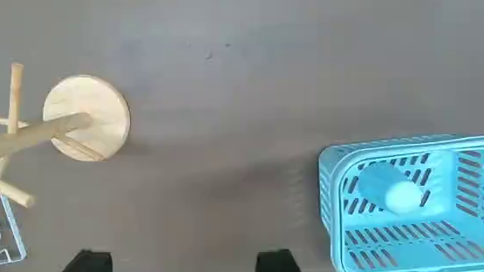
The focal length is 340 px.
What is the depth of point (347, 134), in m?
0.583
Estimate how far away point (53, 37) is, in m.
0.561
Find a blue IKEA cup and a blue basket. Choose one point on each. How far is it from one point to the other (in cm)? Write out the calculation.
Blue IKEA cup: pixel (391, 191), depth ≈ 51.5 cm
Blue basket: pixel (336, 221), depth ≈ 46.8 cm
Gap in the image plane ≈ 11.0 cm
Depth gap = 51.5 - 46.8 = 4.7 cm
Straight-line distance = sqrt(gap in the image plane^2 + depth gap^2) = sqrt(11.0^2 + 4.7^2) = 12.0 cm
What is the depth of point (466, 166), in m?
0.557
